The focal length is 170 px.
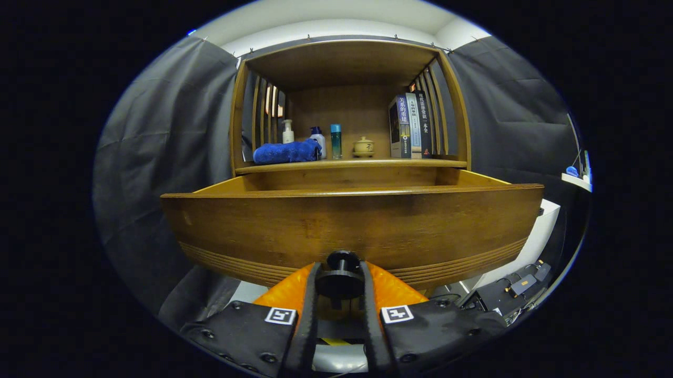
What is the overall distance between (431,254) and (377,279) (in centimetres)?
6.8

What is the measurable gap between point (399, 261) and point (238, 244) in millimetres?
166

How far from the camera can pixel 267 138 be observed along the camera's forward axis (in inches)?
20.38

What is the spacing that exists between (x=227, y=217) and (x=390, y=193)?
156 millimetres

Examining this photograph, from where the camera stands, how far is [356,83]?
0.580m

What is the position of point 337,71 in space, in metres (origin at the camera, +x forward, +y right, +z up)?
(0.459, -0.014, 0.516)

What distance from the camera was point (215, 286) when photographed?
0.647 metres

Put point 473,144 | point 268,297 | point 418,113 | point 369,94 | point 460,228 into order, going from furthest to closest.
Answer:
point 473,144
point 369,94
point 418,113
point 460,228
point 268,297

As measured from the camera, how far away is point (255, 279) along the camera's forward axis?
16.4 centimetres

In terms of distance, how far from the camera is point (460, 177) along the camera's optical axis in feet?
0.999

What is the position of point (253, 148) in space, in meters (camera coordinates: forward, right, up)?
(0.446, -0.260, 0.163)

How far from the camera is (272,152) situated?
0.411 metres

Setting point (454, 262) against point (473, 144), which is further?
point (473, 144)

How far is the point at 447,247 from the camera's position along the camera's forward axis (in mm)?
138

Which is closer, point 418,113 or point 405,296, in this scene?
point 405,296

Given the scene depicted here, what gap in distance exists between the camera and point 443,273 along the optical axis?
14.5cm

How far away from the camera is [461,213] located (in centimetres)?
12.7

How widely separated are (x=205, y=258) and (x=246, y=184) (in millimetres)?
237

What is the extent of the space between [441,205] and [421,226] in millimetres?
27

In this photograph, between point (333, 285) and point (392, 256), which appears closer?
point (333, 285)

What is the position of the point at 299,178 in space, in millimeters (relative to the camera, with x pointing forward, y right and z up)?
(453, -113, 55)

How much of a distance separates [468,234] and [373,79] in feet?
2.350

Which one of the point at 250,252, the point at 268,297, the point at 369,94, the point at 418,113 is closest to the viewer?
the point at 268,297
